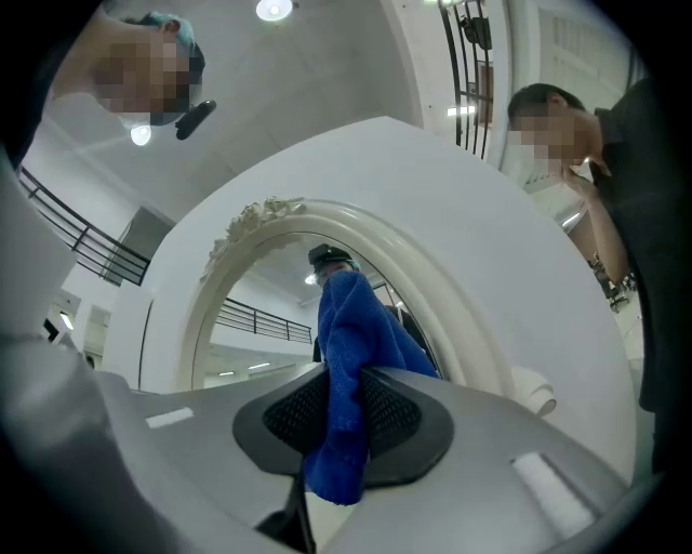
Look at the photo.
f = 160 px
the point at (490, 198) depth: 17.8 centimetres.
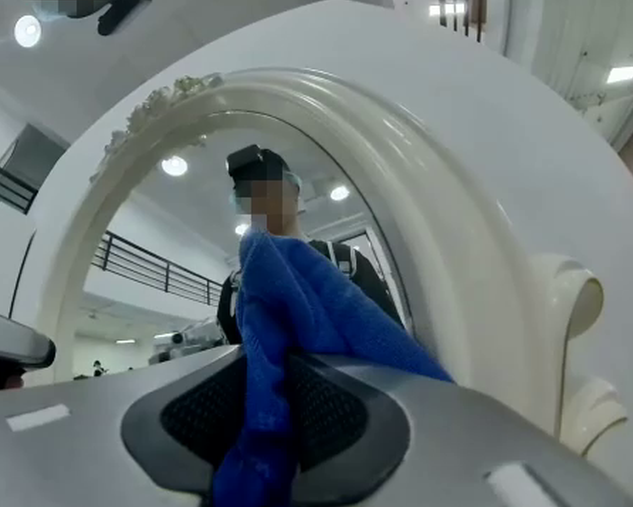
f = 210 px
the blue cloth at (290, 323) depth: 10.1 centimetres.
